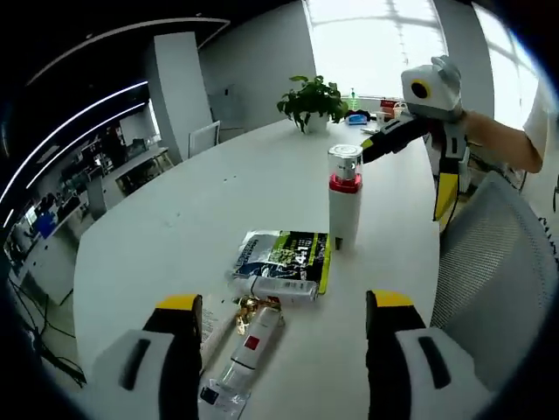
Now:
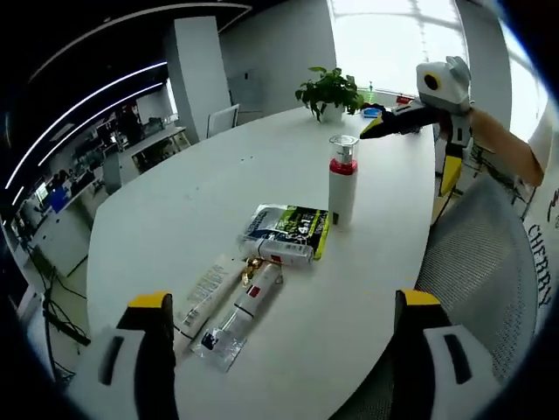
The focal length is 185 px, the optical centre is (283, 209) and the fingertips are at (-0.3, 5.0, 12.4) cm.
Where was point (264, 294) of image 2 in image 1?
[264, 345]
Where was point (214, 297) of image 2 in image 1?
[206, 348]
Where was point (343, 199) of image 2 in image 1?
[347, 222]
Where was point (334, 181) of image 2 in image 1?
[335, 200]
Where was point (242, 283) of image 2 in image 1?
[237, 329]
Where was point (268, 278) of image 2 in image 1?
[267, 326]
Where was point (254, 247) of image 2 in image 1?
[246, 286]
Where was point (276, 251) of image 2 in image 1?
[273, 291]
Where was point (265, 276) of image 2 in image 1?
[262, 323]
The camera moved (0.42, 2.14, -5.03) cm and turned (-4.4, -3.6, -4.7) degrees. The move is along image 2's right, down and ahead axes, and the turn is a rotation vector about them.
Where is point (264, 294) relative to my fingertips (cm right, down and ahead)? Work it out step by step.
In image 1: (264, 345)
Lens distortion: too large to triangulate
Estimated depth ≈ 22.7 cm
Right of the camera ≈ -2.6 cm
Down from the camera ≈ 11.2 cm
From the fingertips = (right, down, depth) - fingertips = (-2.6, 11.2, 22.7) - (-0.3, 5.0, 12.4) = (-2.3, 6.2, 10.3) cm
Between the fingers? no
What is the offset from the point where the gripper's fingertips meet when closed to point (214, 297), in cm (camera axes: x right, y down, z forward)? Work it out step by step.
In image 1: (206, 348)
Lens distortion: too large to triangulate
Estimated depth ≈ 23.2 cm
Right of the camera ≈ -9.9 cm
Down from the camera ≈ 12.6 cm
From the fingertips = (right, down, depth) - fingertips = (-9.9, 12.6, 23.2) - (-0.3, 5.0, 12.4) = (-9.6, 7.6, 10.8) cm
Between the fingers? no
